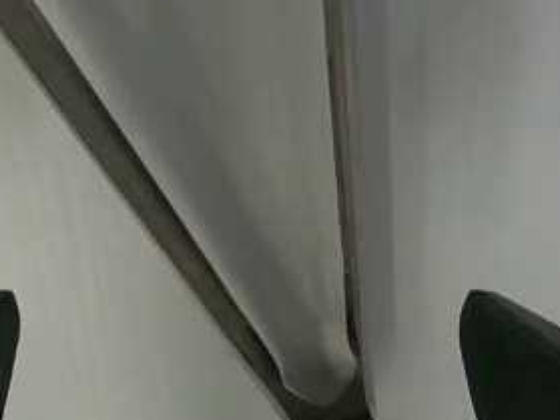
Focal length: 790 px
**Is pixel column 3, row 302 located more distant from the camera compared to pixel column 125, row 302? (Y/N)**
N.

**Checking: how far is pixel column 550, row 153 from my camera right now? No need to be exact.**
8in.

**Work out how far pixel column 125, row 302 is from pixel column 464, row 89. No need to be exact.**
4in.

